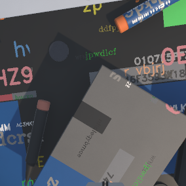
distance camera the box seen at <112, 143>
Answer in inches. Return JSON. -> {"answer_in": 7.0}
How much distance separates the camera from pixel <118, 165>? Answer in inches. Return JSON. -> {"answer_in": 7.0}
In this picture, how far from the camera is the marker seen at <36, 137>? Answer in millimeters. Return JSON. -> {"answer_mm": 233}
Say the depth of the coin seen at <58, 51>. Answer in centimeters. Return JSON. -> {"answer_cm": 24.1}
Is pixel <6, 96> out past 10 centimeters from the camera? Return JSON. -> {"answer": true}
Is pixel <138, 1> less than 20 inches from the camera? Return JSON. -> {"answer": true}
